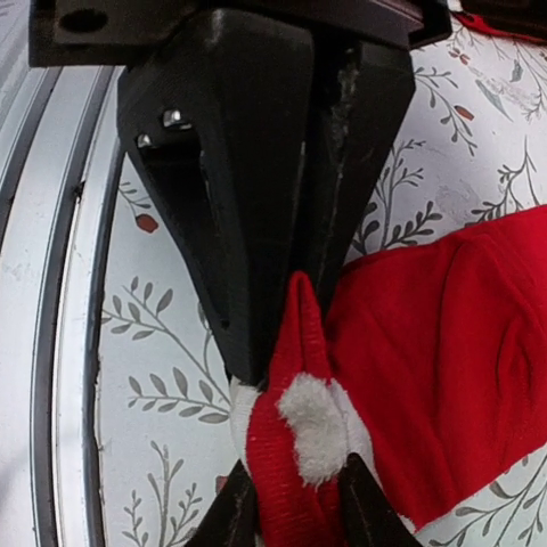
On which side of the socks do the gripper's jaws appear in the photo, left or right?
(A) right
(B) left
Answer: B
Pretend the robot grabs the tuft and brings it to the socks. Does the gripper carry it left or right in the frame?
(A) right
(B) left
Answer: A
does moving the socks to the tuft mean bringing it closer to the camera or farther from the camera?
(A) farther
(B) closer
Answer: B
